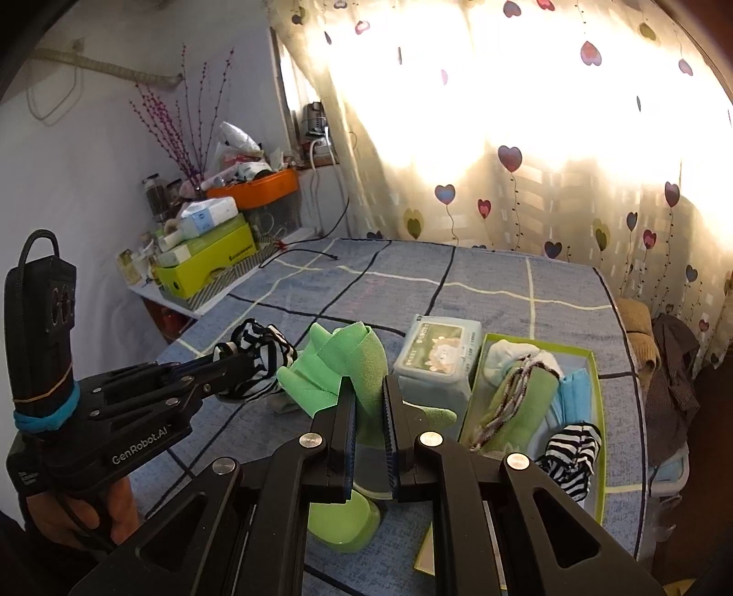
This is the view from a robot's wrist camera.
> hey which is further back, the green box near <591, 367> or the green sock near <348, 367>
the green box
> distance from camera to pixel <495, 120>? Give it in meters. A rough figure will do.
0.48 meters
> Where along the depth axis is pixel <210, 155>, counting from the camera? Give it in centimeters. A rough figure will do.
79 centimeters
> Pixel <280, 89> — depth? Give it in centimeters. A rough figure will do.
65 centimeters
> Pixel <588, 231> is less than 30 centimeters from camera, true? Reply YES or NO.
NO
